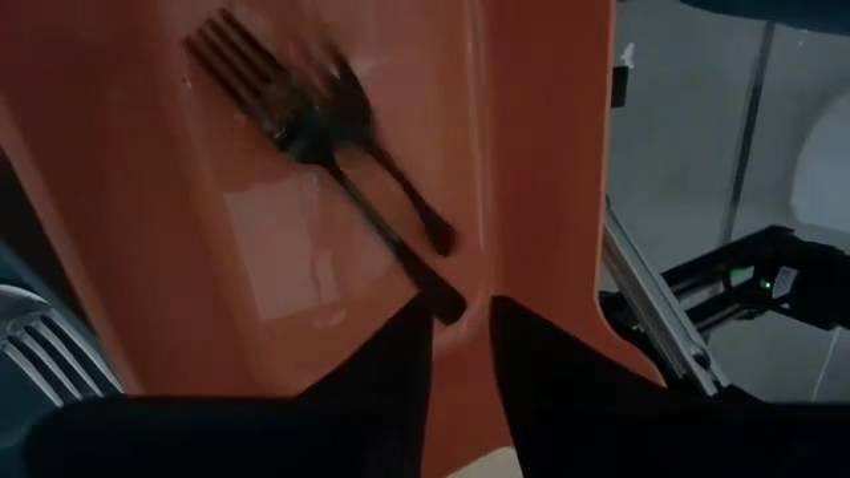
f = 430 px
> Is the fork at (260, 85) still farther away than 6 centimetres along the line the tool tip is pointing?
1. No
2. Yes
2. Yes
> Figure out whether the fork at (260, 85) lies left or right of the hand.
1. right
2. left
2. left
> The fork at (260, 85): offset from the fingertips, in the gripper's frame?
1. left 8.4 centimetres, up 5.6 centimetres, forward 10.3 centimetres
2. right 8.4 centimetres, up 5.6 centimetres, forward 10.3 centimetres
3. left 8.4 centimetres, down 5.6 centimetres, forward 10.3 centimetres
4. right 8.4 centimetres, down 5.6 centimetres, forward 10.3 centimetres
1. left 8.4 centimetres, up 5.6 centimetres, forward 10.3 centimetres
